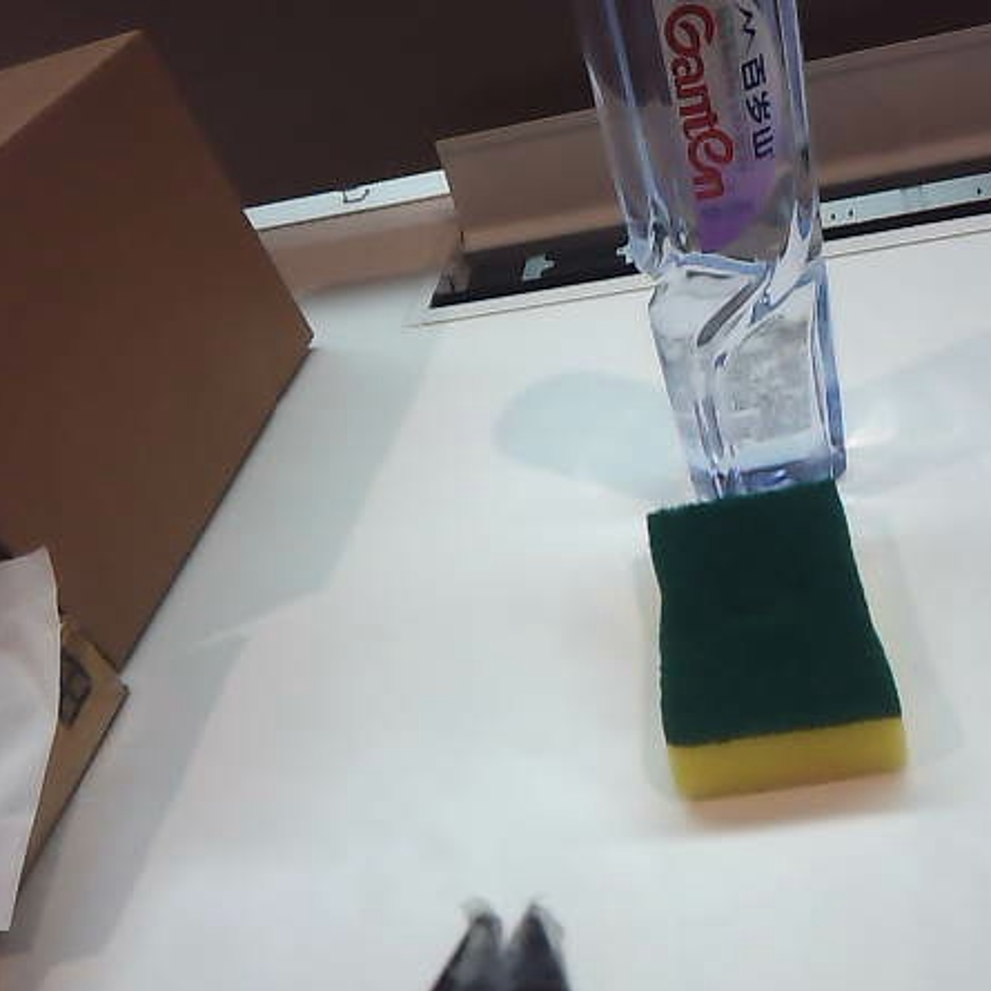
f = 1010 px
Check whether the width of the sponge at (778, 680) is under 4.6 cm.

no

